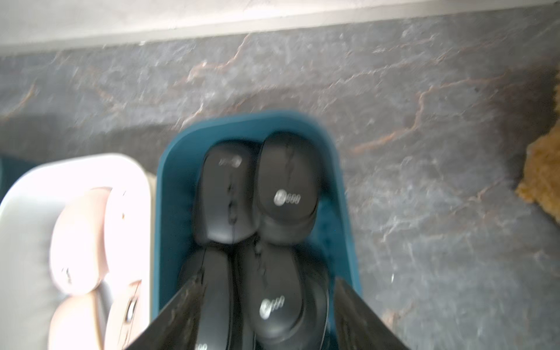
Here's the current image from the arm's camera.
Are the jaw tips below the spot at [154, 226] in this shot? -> Yes.
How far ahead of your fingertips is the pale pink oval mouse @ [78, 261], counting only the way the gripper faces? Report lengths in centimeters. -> Still 8.0 cm.
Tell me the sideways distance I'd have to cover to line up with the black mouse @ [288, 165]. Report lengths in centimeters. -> Roughly 1.6 cm right for the black mouse @ [288, 165].
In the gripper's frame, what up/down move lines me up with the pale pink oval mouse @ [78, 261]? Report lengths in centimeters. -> The up/down move of the end effector in its own frame that lines it up with the pale pink oval mouse @ [78, 261] is 7.8 cm down.
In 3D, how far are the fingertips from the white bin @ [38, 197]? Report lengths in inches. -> 10.7 in.
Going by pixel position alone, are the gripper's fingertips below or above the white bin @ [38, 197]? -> The gripper's fingertips appear below the white bin @ [38, 197] in the photo.
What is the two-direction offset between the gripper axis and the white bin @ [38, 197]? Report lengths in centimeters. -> The alignment correction needed for the white bin @ [38, 197] in the gripper frame is 24.7 cm left and 2.5 cm down.
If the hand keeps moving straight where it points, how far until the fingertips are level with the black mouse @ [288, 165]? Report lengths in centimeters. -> Approximately 9.7 cm.
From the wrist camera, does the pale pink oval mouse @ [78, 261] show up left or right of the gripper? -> Left!
